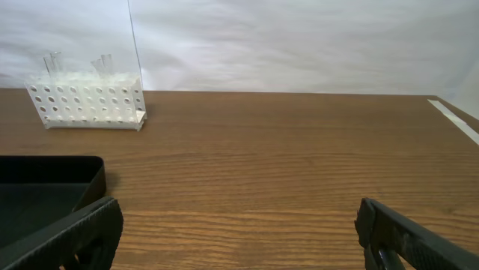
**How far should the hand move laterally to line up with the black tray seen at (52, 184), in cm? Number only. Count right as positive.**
-26.1

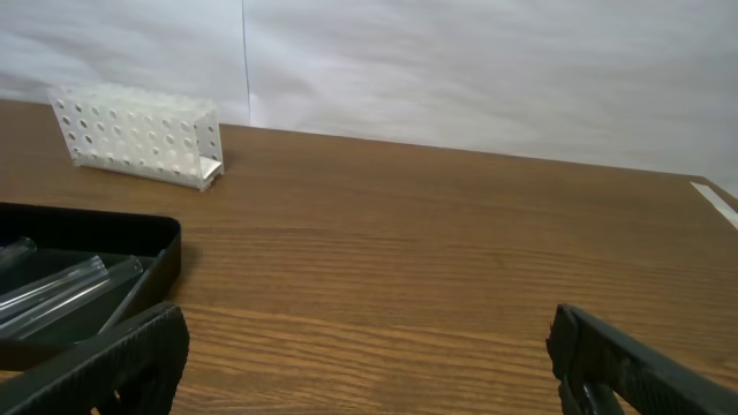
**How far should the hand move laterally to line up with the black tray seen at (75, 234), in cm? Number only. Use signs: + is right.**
-26.5

